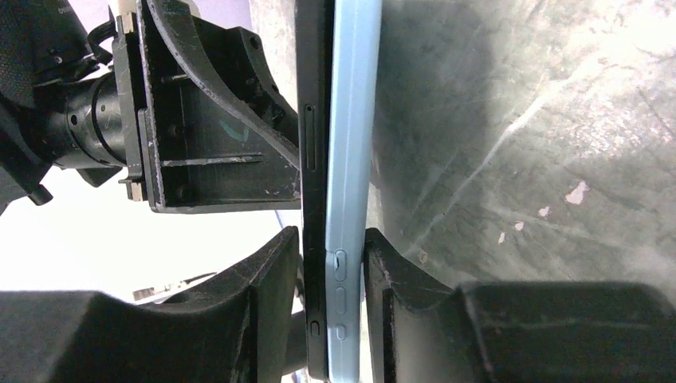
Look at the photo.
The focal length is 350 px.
how far is the phone near 348,209 off the gripper centerline, left or right?

Right: 0.7 centimeters

